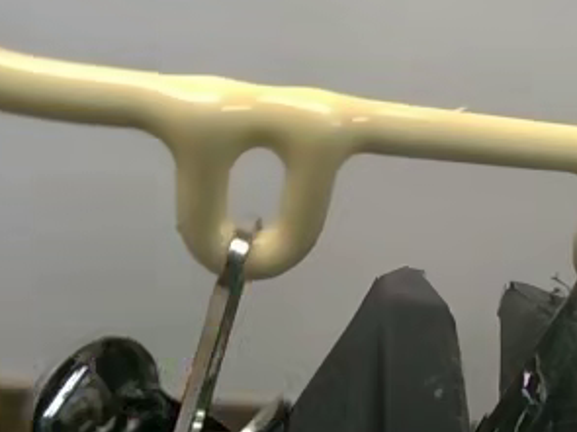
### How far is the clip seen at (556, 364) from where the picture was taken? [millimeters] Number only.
77

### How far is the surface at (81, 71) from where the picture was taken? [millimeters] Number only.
83

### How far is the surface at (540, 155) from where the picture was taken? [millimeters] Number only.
79

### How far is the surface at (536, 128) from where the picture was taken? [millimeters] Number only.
80

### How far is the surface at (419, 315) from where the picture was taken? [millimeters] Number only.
82

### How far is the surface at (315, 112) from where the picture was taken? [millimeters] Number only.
81

